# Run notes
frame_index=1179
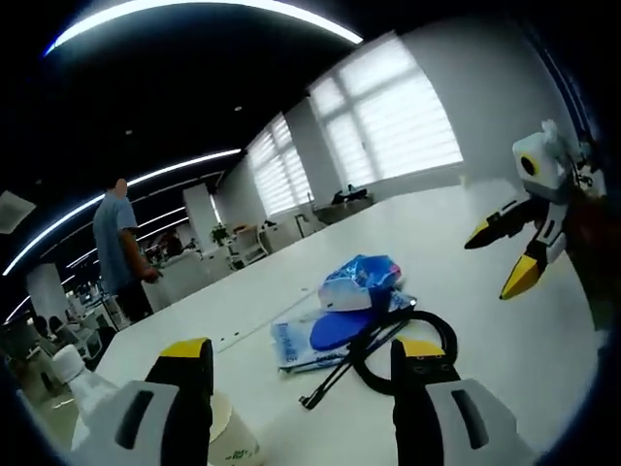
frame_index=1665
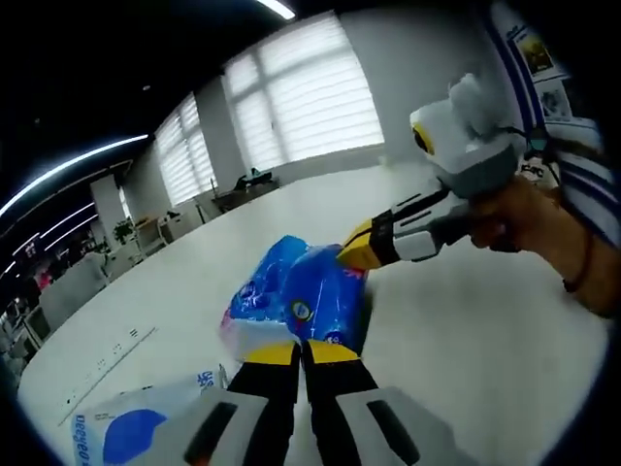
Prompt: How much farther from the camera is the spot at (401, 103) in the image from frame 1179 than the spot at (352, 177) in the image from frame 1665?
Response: 0.62 m

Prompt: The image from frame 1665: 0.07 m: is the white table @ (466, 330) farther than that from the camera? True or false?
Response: true

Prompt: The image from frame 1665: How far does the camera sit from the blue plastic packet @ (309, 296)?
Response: about 0.15 m

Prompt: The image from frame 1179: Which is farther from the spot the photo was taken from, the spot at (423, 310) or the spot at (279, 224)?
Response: the spot at (279, 224)

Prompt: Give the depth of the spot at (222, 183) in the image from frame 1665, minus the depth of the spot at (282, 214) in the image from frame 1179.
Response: -1.49 m

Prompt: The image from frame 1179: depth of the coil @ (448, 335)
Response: about 0.19 m

